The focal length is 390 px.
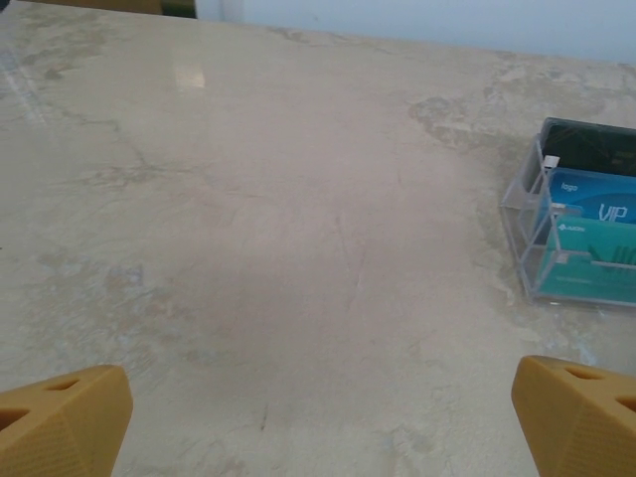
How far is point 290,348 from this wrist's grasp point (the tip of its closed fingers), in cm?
16.2

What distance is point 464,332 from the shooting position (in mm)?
269

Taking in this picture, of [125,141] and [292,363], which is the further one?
[125,141]

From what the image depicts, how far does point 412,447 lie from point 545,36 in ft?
1.91

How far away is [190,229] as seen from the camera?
0.963ft

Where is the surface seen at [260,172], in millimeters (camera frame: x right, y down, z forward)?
(-46, -55, 334)

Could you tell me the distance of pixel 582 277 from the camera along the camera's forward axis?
0.28 metres

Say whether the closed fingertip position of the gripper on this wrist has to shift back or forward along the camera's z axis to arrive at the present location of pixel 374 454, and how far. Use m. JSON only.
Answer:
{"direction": "forward", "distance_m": 0.127}

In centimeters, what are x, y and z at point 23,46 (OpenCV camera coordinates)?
(-30.3, -19.8, 40.0)

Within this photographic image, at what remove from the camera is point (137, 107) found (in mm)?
365

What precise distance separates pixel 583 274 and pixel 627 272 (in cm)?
3.2

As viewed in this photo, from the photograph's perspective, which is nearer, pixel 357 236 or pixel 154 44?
pixel 357 236

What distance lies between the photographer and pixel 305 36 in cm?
46.7

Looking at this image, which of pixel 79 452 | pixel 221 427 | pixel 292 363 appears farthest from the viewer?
pixel 292 363

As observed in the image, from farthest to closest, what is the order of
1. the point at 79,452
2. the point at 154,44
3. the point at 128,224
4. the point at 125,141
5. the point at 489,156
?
1. the point at 154,44
2. the point at 489,156
3. the point at 125,141
4. the point at 128,224
5. the point at 79,452

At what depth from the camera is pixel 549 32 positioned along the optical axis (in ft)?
1.76

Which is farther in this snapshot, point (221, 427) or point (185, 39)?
point (185, 39)

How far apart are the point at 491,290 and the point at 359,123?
0.656 feet

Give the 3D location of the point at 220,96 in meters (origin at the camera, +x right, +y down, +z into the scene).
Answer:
(-0.094, -0.139, 0.387)

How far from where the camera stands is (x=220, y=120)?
14.42 inches

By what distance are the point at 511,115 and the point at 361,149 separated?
0.19m

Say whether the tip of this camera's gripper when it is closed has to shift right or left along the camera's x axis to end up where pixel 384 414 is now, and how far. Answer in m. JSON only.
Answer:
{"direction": "right", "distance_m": 0.042}

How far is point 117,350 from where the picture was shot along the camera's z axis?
0.780 feet

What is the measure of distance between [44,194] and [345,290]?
244mm

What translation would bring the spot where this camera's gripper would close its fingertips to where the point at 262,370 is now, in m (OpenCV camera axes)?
(-0.033, 0.049, 0.147)

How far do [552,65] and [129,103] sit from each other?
507 millimetres

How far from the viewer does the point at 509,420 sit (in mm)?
239
